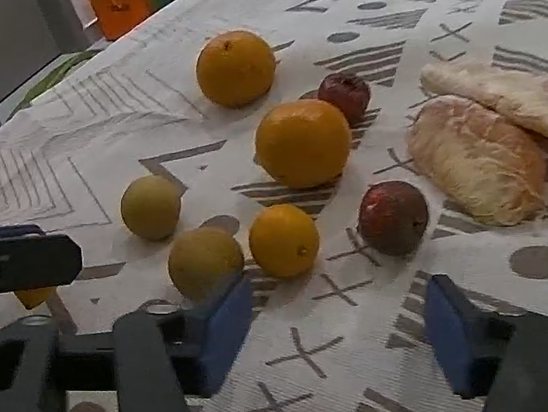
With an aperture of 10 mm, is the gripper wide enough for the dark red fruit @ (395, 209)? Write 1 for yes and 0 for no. 0
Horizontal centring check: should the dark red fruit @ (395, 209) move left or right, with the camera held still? Left.
